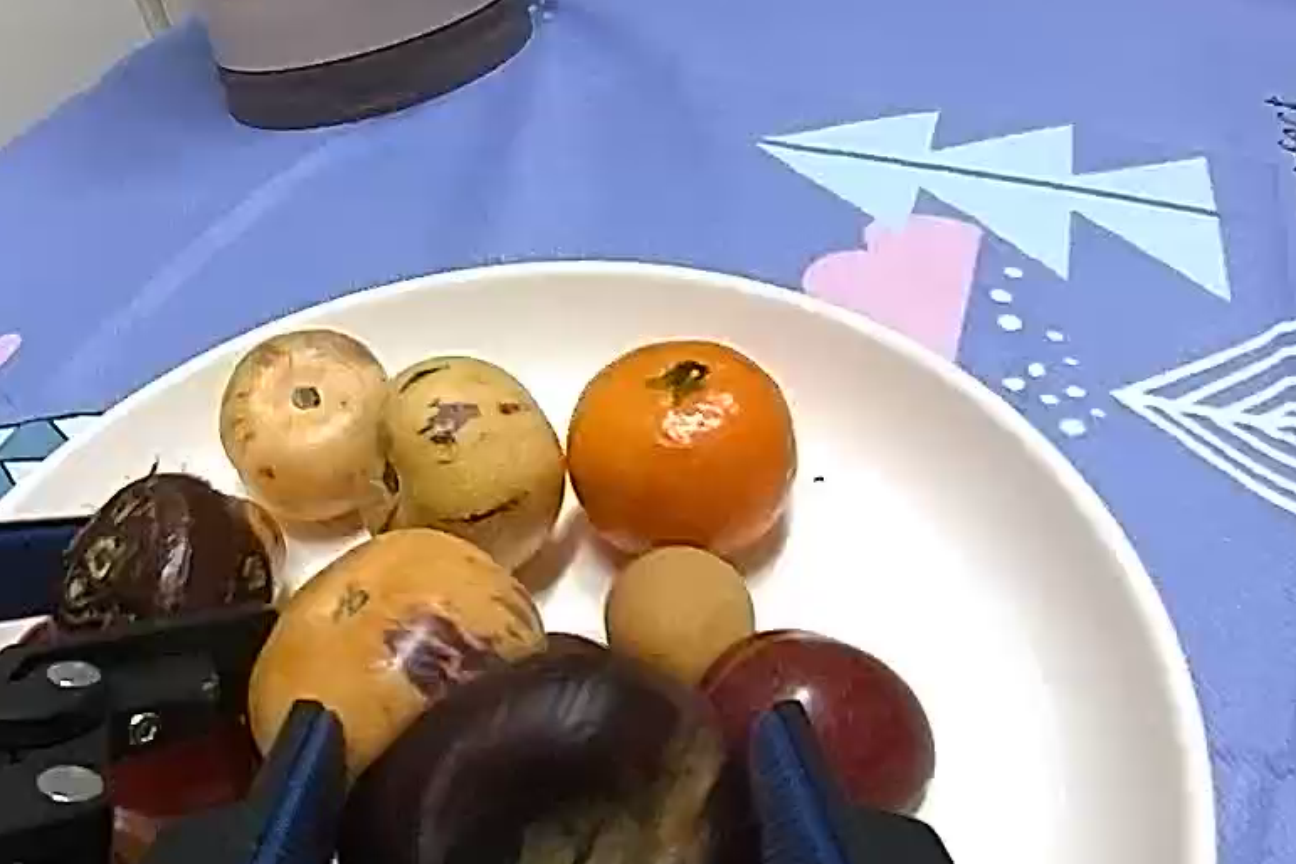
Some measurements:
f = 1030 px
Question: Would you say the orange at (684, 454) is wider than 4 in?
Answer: Nope.

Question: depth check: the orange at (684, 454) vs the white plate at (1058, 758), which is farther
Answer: The orange.

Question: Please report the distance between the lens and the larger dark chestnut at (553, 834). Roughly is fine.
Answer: 4 in.

